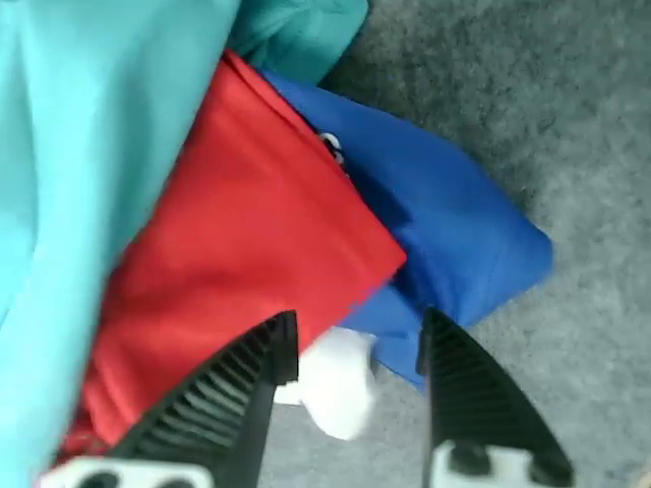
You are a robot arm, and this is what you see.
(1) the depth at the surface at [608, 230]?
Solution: about 18.9 cm
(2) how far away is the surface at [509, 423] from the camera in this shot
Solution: about 8.4 cm
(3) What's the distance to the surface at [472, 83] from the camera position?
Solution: about 18.8 cm
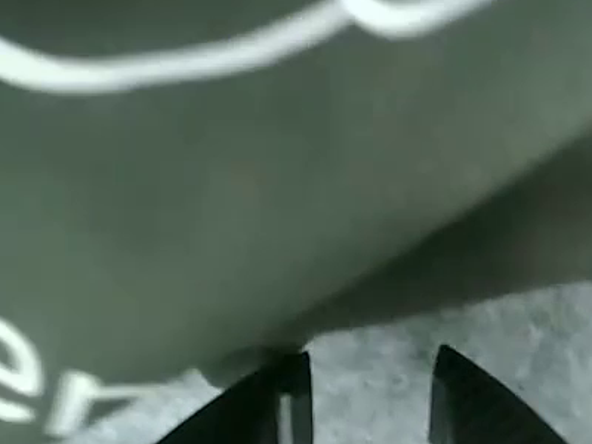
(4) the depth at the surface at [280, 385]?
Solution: about 11.9 cm
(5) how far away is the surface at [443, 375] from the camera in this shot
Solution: about 12.1 cm
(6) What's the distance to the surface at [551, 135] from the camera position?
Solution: about 10.7 cm
